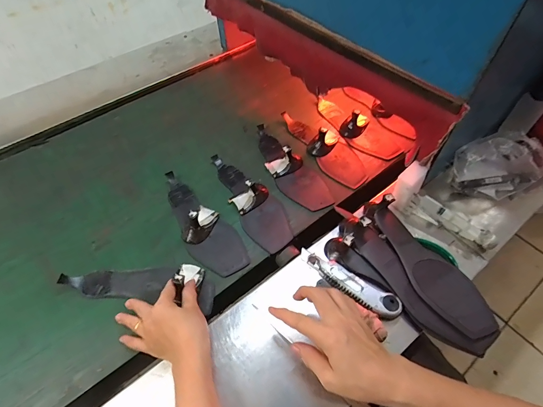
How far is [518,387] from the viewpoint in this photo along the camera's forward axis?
43.82 inches

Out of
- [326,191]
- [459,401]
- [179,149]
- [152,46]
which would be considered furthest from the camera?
[152,46]

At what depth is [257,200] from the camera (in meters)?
0.59

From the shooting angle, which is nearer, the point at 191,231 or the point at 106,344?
the point at 106,344

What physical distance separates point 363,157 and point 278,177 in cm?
18.8

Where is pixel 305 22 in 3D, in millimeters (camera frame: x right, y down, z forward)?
(62, -329, 570)

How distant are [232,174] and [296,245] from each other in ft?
0.67

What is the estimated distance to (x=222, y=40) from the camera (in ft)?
2.91

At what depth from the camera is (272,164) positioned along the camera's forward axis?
63.8 cm

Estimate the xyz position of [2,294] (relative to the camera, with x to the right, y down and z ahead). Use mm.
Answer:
(-436, 149, 508)

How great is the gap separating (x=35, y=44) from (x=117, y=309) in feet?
4.87

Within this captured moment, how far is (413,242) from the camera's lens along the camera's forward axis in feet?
1.67

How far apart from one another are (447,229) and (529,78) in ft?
1.08

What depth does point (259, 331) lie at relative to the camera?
44.6 cm

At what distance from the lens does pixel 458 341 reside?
42.3 cm

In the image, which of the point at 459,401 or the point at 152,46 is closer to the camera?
the point at 459,401

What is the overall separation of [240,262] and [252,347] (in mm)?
142

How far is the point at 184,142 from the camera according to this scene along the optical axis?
70.0 cm

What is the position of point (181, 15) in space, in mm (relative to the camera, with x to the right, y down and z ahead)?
(-484, -1018, 1691)

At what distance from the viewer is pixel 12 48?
135.5 cm

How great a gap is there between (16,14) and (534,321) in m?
2.44

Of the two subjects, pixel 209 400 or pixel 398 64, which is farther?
pixel 398 64

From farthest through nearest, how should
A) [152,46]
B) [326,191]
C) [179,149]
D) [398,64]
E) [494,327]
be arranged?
[152,46] > [179,149] > [326,191] > [398,64] > [494,327]
